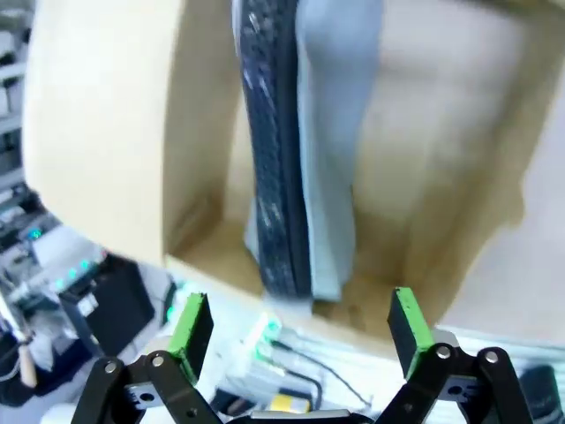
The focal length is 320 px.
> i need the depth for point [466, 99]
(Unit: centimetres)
17.6 cm
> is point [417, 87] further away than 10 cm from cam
Yes
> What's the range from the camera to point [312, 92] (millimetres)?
123 mm
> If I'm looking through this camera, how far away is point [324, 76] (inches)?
5.5 in
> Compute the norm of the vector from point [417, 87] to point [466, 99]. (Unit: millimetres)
35 mm
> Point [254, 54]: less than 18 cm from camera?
Yes
